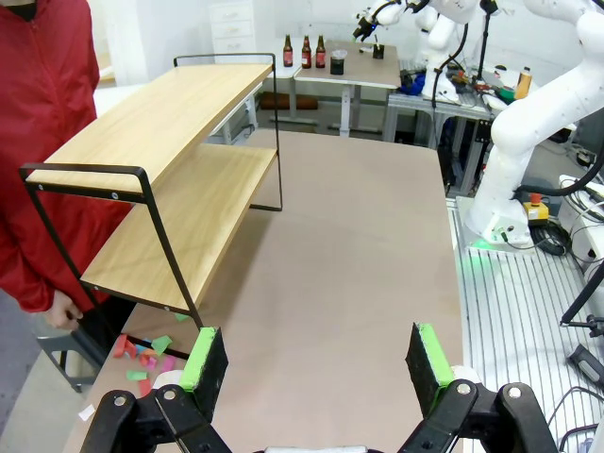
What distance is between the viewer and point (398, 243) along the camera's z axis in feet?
2.341

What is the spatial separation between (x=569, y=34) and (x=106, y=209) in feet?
13.835

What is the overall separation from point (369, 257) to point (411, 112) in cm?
252.3

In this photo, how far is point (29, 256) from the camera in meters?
0.506

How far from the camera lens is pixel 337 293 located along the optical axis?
0.620 m

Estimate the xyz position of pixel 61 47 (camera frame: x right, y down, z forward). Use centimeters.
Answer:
(-45.5, -34.2, 44.7)

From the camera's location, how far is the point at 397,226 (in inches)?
29.53

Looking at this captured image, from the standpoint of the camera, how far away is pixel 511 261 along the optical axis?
33.76 inches

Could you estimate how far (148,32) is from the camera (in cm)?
157.9

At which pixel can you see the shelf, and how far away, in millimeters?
(160,180), 295 millimeters

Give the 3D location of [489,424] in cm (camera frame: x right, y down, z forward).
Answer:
(5.8, 6.1, 8.6)

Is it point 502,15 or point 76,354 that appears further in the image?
point 502,15

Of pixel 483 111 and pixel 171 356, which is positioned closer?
pixel 171 356

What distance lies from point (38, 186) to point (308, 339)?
456 mm

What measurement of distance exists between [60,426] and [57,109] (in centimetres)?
143.5

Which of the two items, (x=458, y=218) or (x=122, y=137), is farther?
(x=458, y=218)

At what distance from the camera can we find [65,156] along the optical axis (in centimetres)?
33.5

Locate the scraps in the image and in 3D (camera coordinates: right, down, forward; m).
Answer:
(142, 354), at (-0.279, 0.206, 0.509)

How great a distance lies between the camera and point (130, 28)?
149.7 cm
